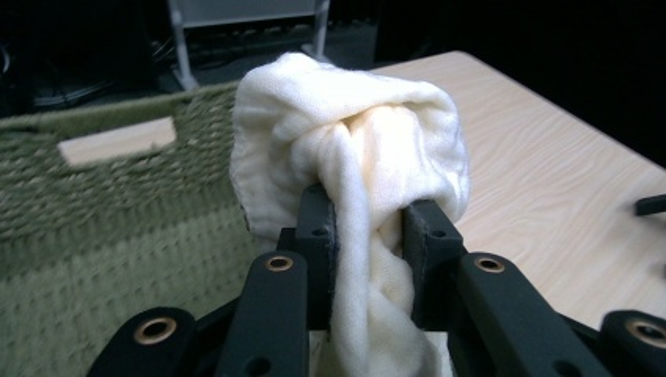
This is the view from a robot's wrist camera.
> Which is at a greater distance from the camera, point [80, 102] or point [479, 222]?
point [80, 102]
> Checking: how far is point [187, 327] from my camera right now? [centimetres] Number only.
5.8
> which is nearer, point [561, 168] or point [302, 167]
point [302, 167]
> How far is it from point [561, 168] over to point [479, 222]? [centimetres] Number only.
19.7
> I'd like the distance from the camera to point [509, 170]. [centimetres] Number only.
46.1
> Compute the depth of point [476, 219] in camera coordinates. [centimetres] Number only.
38.9
